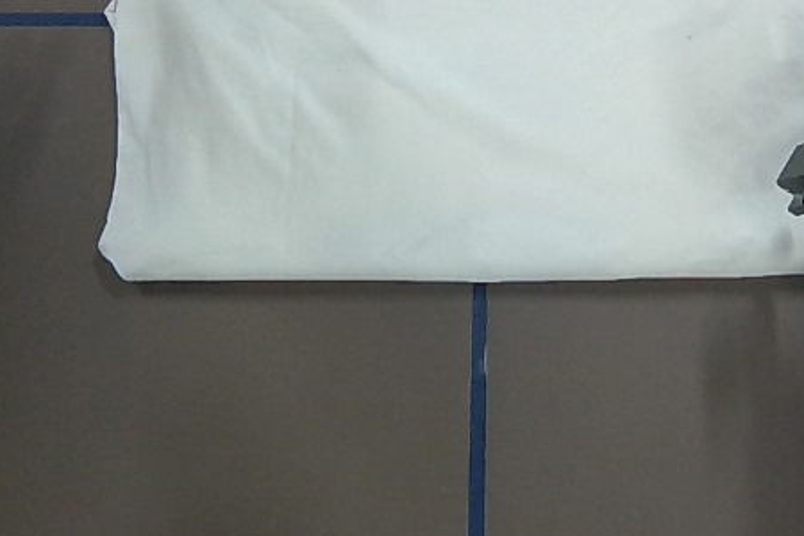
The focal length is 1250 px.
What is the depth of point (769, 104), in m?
0.853
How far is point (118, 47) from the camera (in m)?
0.880
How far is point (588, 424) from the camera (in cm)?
79.9
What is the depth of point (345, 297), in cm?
82.5
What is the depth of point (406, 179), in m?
0.845
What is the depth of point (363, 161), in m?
0.852
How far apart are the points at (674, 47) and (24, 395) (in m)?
0.493
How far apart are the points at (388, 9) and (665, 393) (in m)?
0.332
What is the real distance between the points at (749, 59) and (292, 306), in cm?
35.3
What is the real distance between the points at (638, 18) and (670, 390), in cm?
26.5
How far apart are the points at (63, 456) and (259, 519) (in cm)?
13.3
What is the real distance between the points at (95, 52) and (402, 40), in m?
0.219
